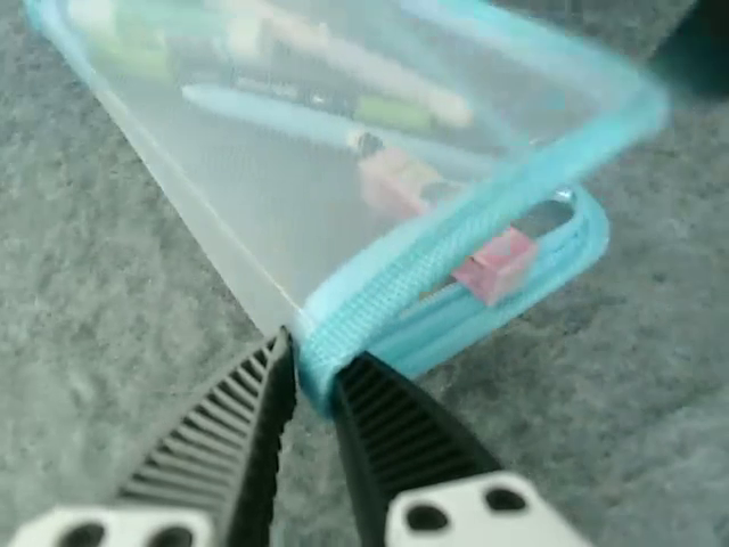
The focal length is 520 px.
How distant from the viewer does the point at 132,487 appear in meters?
0.071

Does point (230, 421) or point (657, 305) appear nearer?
point (230, 421)

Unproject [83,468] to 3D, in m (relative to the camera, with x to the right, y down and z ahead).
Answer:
(-0.082, 0.060, 0.156)

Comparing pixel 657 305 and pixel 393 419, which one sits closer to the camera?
pixel 393 419

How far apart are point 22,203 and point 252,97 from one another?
3.73 inches

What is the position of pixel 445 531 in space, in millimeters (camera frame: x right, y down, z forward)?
(11, 33, 65)

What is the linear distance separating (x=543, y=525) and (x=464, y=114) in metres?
0.146

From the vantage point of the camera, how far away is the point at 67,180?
196mm

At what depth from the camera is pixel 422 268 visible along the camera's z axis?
0.107 meters

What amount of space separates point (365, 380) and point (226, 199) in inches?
3.29

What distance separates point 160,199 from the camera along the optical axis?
194 millimetres

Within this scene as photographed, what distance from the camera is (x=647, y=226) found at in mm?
183

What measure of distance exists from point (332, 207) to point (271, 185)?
0.021 metres

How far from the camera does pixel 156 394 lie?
0.162 m

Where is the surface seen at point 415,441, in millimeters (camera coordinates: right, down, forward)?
(9, 27, 81)

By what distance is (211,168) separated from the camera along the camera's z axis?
163 millimetres

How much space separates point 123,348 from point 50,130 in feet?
0.335

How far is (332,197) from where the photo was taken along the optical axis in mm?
161

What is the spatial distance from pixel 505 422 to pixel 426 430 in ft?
0.297

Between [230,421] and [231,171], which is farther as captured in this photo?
[231,171]

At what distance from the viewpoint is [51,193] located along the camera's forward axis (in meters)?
0.194
